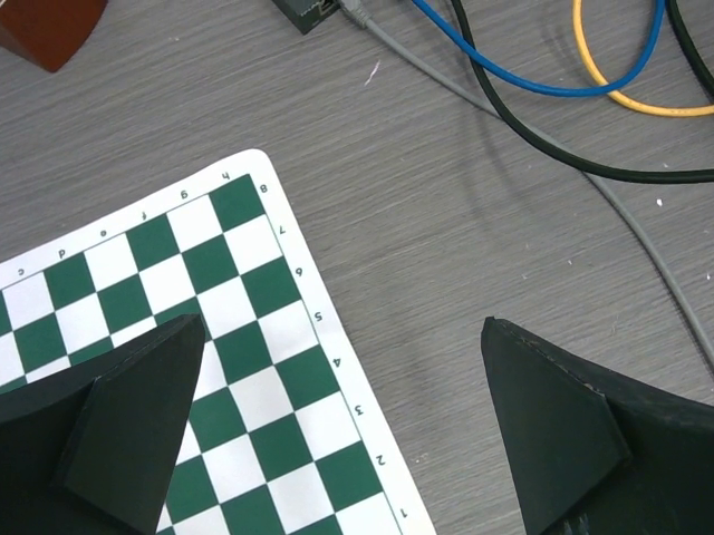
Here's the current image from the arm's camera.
Is it the spot at pixel (244, 69) or the spot at pixel (180, 405) that's farther from the camera?
(A) the spot at pixel (180, 405)
(B) the spot at pixel (244, 69)
=> B
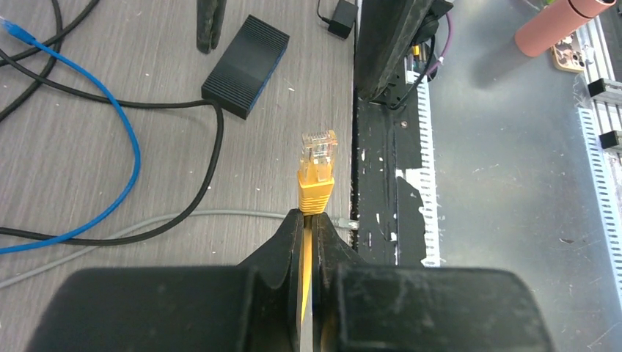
Is it the spot at pixel (275, 50) or the spot at pixel (89, 201) that's farther from the camera?
(A) the spot at pixel (275, 50)
(B) the spot at pixel (89, 201)
=> A
